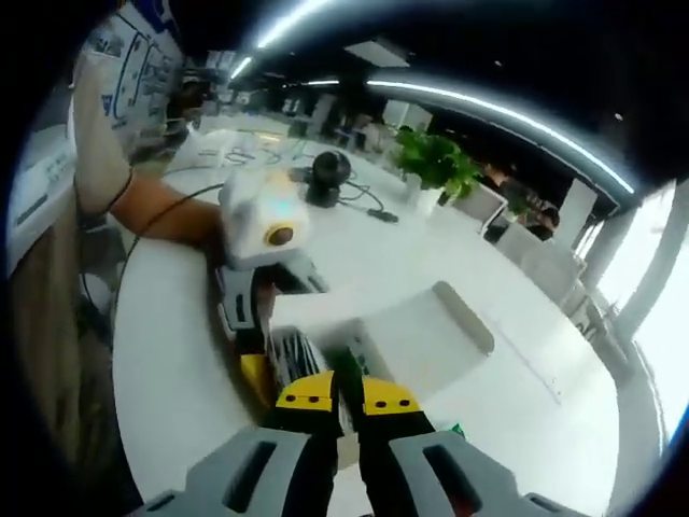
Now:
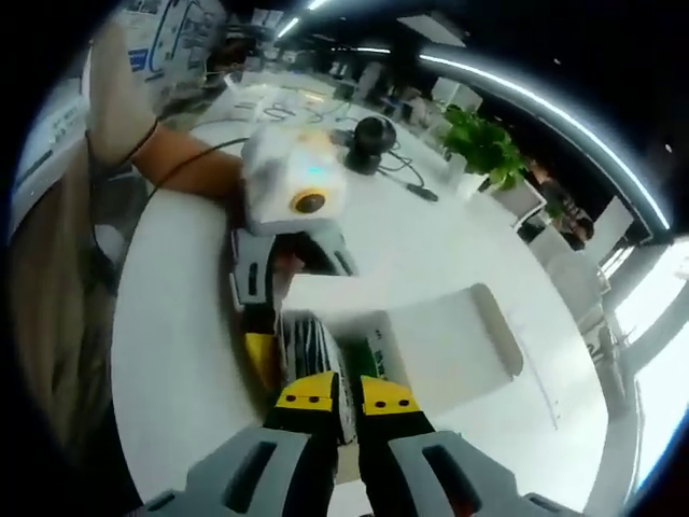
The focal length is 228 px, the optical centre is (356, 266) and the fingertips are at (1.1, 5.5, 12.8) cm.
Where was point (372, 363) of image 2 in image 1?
[357, 366]
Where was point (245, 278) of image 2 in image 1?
[233, 308]
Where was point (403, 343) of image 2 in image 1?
[381, 344]
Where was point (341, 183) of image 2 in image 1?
[305, 217]
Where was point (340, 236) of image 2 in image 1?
[311, 263]
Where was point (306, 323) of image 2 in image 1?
[292, 338]
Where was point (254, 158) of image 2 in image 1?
[230, 202]
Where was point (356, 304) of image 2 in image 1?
[334, 315]
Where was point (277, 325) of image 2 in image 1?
[267, 344]
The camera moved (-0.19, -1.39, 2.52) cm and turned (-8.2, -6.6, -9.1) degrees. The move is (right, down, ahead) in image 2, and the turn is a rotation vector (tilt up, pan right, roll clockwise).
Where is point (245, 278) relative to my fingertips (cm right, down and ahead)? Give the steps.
Match in image 1: (233, 308)
Lens distortion: too large to triangulate
Estimated depth ≈ 15.8 cm
Right of the camera ≈ -8.3 cm
Down from the camera ≈ 0.9 cm
Offset = (right, down, depth) − fingertips = (-8.3, 0.9, 15.8) − (1.1, 5.5, 12.8) = (-9.4, -4.6, 3.0) cm
Between the fingers? no
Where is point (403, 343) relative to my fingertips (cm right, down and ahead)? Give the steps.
Match in image 1: (381, 344)
Lens distortion: small
Corrected for the turn = (381, 344) rotated by (8.2, 6.6, 9.1) degrees = (397, 315)
Parallax in y = 315 − 343 = -28 px
Pixels from centre = 315 − 266 = 49 px
Depth = (focal length × move down − pixels from centre × move ahead) ÷ parallax = (228 × (-1.39) − 49 × 2.52) ÷ (-28) = (-316.92 − 123.48) ÷ (-28) = -440.4 ÷ (-28) = 15.7 cm
Right of the camera ≈ 3.4 cm
Down from the camera ≈ 5.6 cm
Offset = (right, down, depth) − fingertips = (3.4, 5.6, 15.7) − (1.1, 5.5, 12.8) = (2.3, 0.1, 2.9) cm
Between the fingers? no
